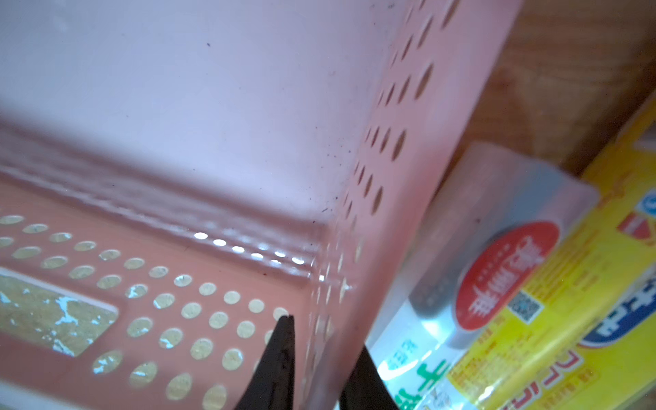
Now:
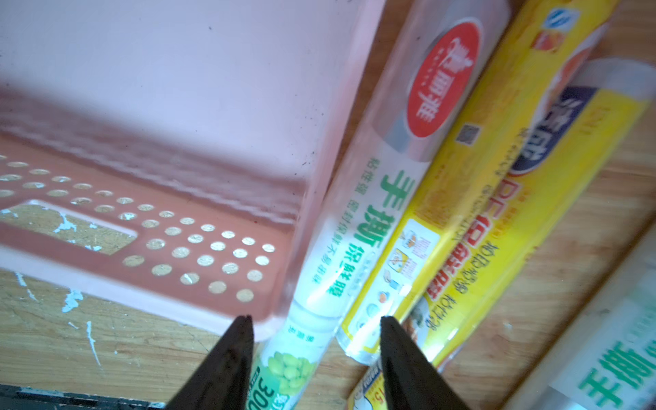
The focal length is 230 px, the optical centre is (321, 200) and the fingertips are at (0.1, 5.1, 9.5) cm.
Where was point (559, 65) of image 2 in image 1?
[652, 258]
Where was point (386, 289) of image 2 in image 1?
out of view
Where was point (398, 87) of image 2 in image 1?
[446, 270]
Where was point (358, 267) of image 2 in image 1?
out of view
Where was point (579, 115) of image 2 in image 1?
out of view
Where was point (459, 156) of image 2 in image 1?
[511, 326]
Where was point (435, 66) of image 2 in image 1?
[498, 262]
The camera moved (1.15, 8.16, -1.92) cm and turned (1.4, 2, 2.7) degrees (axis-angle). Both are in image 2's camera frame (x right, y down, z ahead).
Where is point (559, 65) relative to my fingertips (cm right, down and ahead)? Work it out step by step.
Same point in image 1: (652, 258)
Lens distortion: small
Corrected for the turn = (652, 258) rotated by (-1.4, -2, -2.7) degrees = (633, 246)
Disparity in y = 246 - 65 = 181 px
Pixels from centre = 246 - 200 = 46 px
Depth = (focal length * move down - pixels from centre * move ahead) / disparity = (230 * 8.16 - 46 * (-1.92)) / 181 = (1876.8 - (-88.32)) / 181 = 1965.12 / 181 = 10.9 cm
Right of the camera ~ 11.4 cm
Down from the camera ~ -6.0 cm
From the fingertips = (right, down, depth) - fingertips = (11.4, -6.0, 10.9) - (0.1, 5.1, 9.5) = (11.3, -11.1, 1.4) cm
If I closed now, would that point be between the fingertips? no
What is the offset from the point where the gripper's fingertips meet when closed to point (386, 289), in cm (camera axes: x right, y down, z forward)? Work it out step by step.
Same point in image 1: out of view, so can't triangulate
Depth by eye ~ 15.3 cm
Right of the camera ~ 4.3 cm
Down from the camera ~ 5.5 cm
From the fingertips = (right, down, depth) - fingertips = (4.3, 5.5, 15.3) - (0.1, 5.1, 9.5) = (4.2, 0.4, 5.8) cm
If I closed now, would that point be between the fingertips? no
